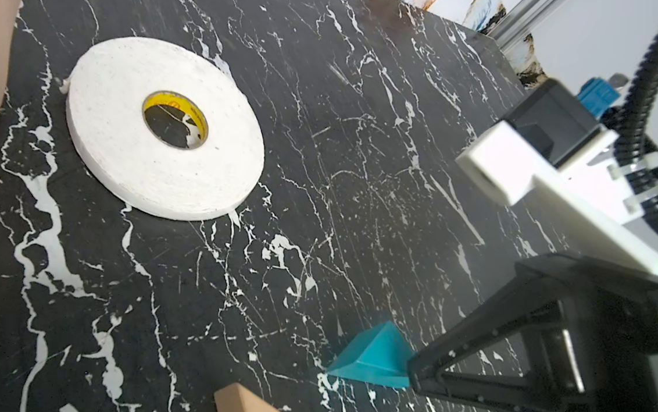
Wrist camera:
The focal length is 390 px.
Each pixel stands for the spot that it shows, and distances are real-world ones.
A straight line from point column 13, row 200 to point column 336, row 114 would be 26 centimeters long.
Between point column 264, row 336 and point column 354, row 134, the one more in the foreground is point column 264, row 336.
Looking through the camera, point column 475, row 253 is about 38 centimeters away.
